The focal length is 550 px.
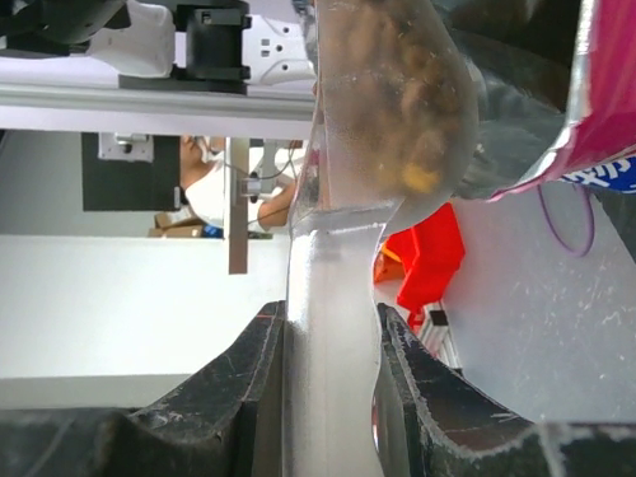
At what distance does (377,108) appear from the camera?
0.134 metres

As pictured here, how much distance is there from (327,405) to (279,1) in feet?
1.697

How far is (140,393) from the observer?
2.749 m

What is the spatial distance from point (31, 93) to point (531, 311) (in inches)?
29.60

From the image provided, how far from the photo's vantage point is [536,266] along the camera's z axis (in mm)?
628

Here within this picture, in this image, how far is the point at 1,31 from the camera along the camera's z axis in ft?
0.917

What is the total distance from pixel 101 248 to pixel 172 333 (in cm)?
69.8

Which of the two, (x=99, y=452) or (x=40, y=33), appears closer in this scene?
(x=99, y=452)

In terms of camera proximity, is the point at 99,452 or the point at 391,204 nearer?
the point at 99,452

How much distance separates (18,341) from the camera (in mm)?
2702

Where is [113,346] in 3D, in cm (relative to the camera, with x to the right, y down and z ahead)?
(-99.8, 53.0, 273.1)

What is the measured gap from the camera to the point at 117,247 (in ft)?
10.256

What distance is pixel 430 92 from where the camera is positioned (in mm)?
134

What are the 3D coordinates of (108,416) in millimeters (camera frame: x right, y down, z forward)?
(-14, 12, 36)

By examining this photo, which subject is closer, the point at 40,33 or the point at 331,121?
the point at 331,121

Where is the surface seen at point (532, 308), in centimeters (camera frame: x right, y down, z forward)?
(25.1, 8.2, 63.6)

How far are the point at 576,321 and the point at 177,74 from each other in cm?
46.6

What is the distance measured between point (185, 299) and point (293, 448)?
9.608ft

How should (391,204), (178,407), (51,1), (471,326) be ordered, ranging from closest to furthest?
(178,407), (391,204), (51,1), (471,326)

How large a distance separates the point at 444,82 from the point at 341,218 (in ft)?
0.139

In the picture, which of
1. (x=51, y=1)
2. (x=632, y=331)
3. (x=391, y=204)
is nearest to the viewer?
(x=391, y=204)

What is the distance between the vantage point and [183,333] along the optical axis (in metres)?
2.814

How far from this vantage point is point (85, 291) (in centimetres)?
291.5
